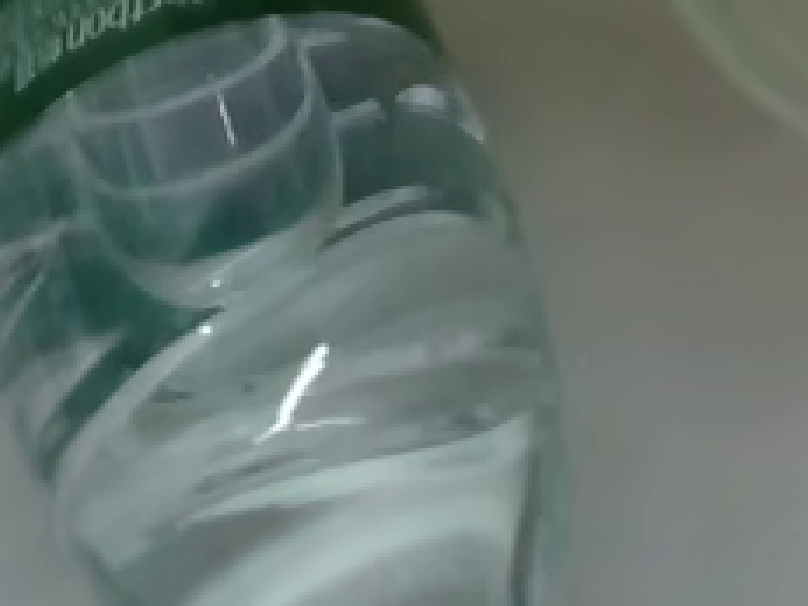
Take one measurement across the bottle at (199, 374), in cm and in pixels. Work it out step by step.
Real size: about 5.5 cm
Endpoints: (13, 425), (533, 284)
Size in the image = sqrt((533 - 13)^2 + (425 - 284)^2) = 539 px
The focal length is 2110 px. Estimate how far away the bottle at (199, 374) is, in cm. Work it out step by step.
Distance = focal length * real size / size in the image = 2110 * 5.5 / 539 = 21.5 cm
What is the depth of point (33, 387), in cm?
21.2
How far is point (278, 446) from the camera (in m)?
0.200
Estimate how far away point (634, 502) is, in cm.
24.6
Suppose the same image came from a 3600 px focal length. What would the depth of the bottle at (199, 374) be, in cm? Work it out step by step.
Distance = focal length * real size / size in the image = 3600 * 5.5 / 539 = 36.7 cm
